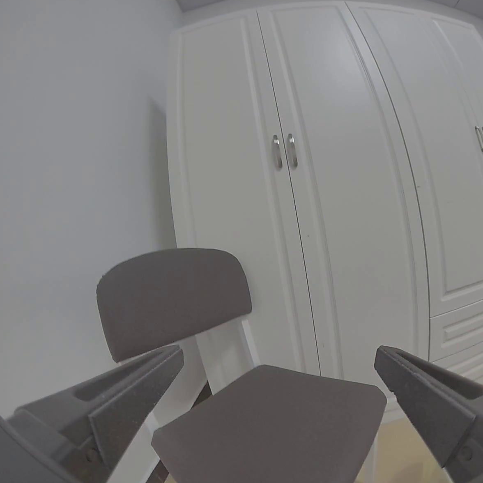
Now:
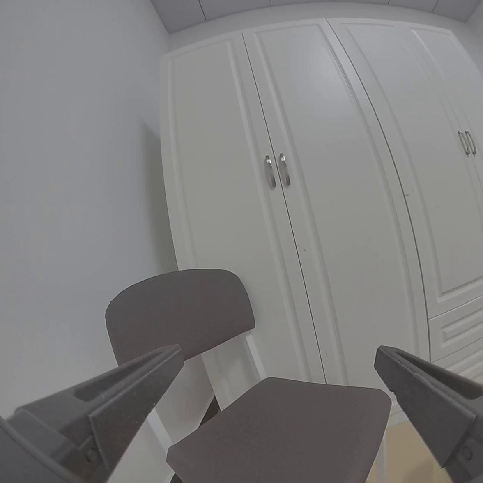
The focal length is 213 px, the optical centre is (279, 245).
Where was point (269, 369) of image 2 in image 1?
[263, 356]
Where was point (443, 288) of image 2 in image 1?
[447, 287]
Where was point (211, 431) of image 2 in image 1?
[200, 417]
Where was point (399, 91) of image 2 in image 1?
[416, 80]
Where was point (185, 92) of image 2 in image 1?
[195, 68]
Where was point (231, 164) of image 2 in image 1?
[238, 143]
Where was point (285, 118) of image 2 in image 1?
[296, 98]
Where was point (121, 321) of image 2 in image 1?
[112, 297]
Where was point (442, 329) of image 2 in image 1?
[444, 328]
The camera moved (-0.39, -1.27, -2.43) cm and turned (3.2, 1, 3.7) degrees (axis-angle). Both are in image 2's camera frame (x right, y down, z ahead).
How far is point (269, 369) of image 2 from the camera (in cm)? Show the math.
In image 1: (263, 356)
Lens distortion: too large to triangulate
Depth ≈ 65.0 cm
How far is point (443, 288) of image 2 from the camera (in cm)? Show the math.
In image 1: (447, 287)
Lens distortion: too large to triangulate
Depth ≈ 63.5 cm
